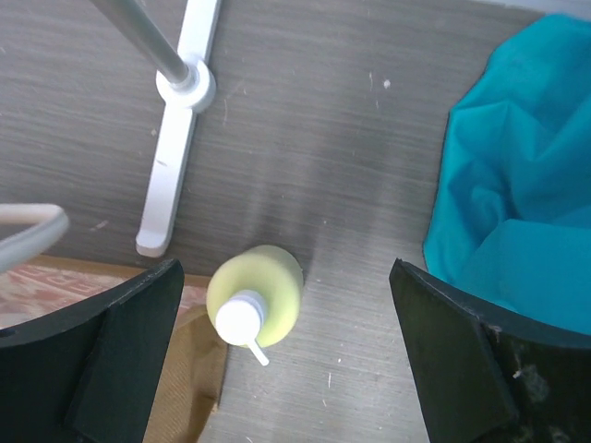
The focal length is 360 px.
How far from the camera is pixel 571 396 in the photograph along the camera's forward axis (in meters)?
0.055

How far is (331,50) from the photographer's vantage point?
391 mm

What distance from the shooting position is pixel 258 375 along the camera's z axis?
1.322 feet

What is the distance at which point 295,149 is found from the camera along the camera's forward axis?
395 mm

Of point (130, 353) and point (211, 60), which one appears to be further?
point (211, 60)

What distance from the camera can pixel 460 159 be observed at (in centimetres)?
37.0

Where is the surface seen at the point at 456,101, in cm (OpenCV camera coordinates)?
(17.8, -13.3, 38.5)

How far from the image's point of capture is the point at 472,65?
1.259 feet

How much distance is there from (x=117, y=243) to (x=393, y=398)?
0.352 m

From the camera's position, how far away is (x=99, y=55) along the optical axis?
40.5 centimetres

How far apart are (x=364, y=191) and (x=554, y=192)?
0.565 feet

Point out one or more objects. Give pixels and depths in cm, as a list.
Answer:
- pump bottle (255, 296): 25.7 cm

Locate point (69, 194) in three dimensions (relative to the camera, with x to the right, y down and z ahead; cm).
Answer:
(-25.2, -3.6, 41.0)

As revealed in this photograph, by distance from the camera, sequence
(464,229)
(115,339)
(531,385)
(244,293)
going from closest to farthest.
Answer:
(531,385) → (115,339) → (244,293) → (464,229)

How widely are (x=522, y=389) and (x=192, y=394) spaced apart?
1.034 feet

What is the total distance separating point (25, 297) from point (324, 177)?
367mm

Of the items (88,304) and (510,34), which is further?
(510,34)

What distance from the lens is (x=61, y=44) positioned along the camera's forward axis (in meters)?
0.407
